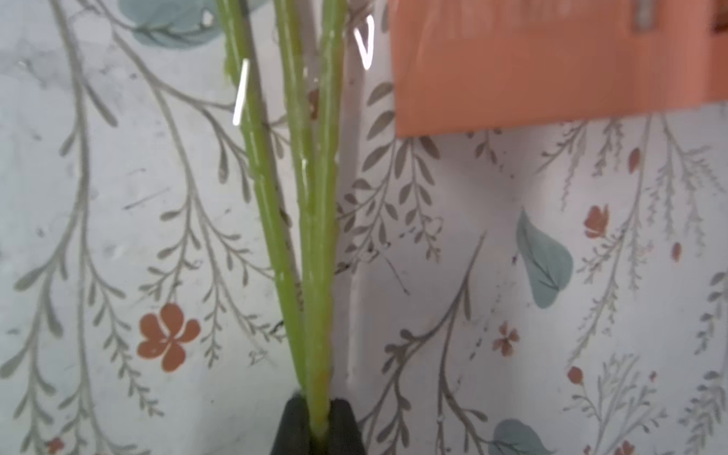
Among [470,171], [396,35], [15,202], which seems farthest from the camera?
[470,171]

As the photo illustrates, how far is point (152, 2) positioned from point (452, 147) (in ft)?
0.265

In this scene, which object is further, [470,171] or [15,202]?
[470,171]

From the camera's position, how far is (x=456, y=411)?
12.2cm

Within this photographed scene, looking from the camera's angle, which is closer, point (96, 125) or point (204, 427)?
point (96, 125)

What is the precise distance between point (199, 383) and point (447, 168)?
8.5 cm

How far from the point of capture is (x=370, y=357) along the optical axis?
4.14 inches

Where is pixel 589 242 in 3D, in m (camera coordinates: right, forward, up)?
(0.076, 0.135, -0.005)

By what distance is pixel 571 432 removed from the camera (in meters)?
0.148

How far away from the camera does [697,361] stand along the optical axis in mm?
176

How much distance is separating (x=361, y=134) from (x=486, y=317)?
0.069 metres

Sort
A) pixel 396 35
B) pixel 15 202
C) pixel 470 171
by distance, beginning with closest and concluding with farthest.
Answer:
pixel 15 202 < pixel 396 35 < pixel 470 171

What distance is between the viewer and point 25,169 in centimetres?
6.4

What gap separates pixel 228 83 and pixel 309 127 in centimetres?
2.1

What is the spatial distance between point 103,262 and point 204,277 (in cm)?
2.2

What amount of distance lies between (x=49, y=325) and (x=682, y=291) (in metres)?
0.215

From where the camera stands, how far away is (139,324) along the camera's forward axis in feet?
0.254

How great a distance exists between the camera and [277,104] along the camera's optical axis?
0.083 metres

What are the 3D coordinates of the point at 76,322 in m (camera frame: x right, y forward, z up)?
(-0.063, 0.072, -0.019)

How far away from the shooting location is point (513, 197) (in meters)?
0.118

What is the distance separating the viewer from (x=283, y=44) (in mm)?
80

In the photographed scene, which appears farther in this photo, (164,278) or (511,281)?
(511,281)

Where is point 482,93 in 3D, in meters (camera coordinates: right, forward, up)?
(0.021, 0.067, 0.022)
